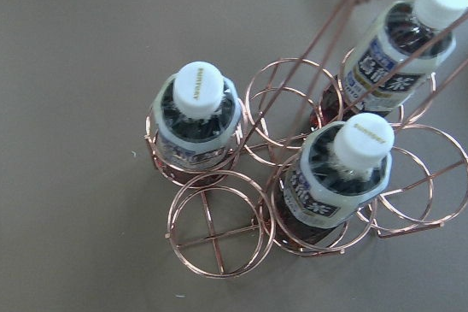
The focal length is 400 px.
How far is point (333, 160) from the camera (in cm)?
28.2
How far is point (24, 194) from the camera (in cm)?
44.2
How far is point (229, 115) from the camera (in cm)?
31.2
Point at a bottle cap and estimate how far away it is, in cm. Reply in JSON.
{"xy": [198, 85], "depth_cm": 28.8}
